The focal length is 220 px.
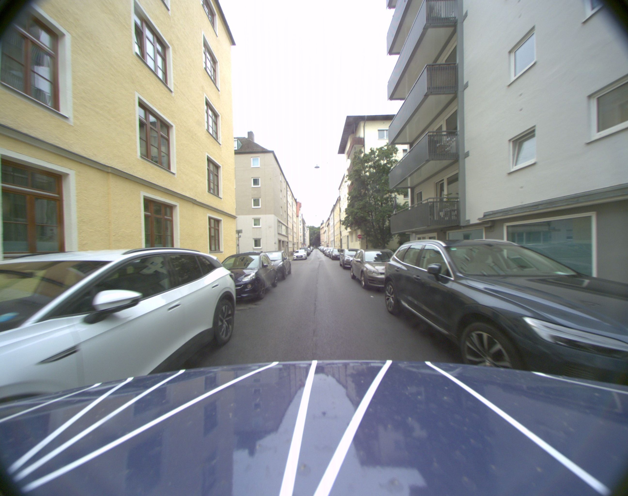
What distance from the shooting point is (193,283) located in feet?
10.7

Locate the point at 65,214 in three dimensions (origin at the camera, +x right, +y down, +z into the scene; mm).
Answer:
(-5866, -837, 5187)

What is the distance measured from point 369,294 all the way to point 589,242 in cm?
550

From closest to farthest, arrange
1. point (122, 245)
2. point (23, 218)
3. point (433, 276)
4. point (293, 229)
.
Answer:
1. point (433, 276)
2. point (23, 218)
3. point (122, 245)
4. point (293, 229)

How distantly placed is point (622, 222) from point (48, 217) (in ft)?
40.7

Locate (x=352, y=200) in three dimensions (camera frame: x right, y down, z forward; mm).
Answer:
(4410, -5946, 26235)

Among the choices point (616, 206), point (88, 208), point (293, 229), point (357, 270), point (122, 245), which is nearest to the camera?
point (616, 206)

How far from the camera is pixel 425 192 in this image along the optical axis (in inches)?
487

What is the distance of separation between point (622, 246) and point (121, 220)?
479 inches

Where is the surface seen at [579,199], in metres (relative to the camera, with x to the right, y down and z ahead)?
(6.17, -1.19, 5.14)

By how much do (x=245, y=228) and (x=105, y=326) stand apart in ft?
96.9

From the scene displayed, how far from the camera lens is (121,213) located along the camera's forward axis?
6.56m

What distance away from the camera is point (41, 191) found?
16.9ft

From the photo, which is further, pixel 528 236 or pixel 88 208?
pixel 528 236

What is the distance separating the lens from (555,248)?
230 inches

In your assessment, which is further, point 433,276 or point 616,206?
point 616,206

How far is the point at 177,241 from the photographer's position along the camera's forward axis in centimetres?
917

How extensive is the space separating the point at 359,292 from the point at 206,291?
19.2 ft

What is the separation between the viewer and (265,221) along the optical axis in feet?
97.7

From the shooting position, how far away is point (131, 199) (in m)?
6.91

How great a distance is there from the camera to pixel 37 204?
188 inches

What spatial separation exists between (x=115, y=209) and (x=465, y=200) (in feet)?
39.9

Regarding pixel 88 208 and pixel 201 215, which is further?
pixel 201 215
